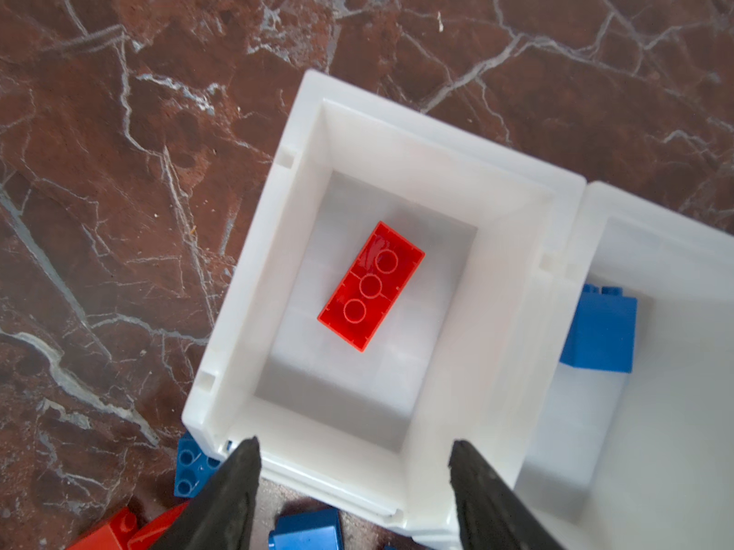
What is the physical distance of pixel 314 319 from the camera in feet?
0.65

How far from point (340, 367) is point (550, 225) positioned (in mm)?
137

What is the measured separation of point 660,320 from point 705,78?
153 millimetres

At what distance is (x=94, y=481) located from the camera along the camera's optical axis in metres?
0.19

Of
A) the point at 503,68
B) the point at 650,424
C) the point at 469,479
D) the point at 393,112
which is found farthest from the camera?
the point at 503,68

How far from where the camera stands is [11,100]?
0.19 meters

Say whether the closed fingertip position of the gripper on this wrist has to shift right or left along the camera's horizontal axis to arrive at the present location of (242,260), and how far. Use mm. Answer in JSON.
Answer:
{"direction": "left", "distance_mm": 44}

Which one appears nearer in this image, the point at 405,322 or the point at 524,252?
the point at 524,252

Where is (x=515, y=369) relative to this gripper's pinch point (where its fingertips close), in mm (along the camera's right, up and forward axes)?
(64, 16, 31)

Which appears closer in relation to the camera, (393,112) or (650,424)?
(393,112)

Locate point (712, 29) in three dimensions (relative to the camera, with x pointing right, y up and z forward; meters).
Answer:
(0.225, 0.150, 0.216)

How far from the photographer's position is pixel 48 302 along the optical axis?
0.630 feet

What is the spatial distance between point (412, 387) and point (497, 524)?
13.6 centimetres

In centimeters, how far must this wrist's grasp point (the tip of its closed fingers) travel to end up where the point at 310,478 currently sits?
8.0

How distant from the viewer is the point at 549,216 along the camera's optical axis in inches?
5.00

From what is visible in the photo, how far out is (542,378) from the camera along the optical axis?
0.12m

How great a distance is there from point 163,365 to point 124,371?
0.085ft

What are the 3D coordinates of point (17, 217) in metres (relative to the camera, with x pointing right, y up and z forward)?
(-0.230, 0.035, 0.192)

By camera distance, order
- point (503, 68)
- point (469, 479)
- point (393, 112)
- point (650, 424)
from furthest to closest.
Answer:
point (503, 68) → point (650, 424) → point (393, 112) → point (469, 479)

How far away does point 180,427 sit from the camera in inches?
7.69

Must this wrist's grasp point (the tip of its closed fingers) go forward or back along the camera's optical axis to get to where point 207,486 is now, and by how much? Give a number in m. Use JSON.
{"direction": "back", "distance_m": 0.022}

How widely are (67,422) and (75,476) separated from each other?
3.3cm

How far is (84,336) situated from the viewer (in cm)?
19.3

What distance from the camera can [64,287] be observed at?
0.633ft

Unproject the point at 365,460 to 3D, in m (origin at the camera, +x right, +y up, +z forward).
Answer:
(-0.001, -0.100, 0.177)

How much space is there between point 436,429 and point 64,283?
0.803ft

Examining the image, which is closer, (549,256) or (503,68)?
(549,256)
